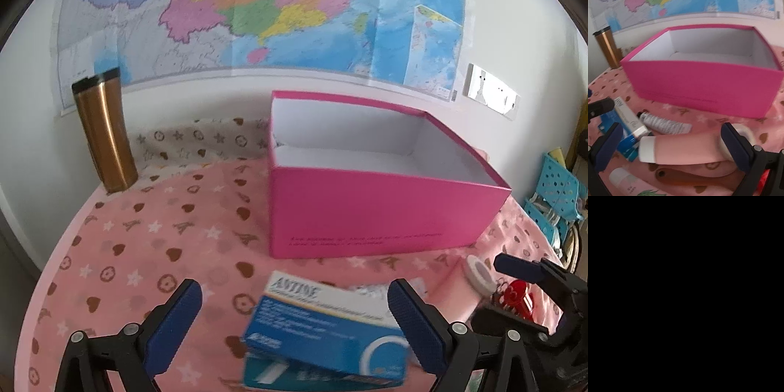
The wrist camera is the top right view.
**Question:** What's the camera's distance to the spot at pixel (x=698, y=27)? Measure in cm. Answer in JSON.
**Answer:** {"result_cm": 31.7}

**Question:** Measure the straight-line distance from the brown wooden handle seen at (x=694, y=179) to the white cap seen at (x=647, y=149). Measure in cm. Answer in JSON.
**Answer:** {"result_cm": 7.2}

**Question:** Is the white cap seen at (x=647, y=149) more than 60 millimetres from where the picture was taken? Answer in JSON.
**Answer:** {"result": true}

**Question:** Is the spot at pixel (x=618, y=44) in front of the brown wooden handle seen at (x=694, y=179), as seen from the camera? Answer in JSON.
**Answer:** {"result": false}

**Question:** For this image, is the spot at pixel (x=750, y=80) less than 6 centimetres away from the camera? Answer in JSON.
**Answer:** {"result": false}

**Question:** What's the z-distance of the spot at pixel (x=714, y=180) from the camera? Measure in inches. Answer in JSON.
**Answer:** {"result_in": 4.7}

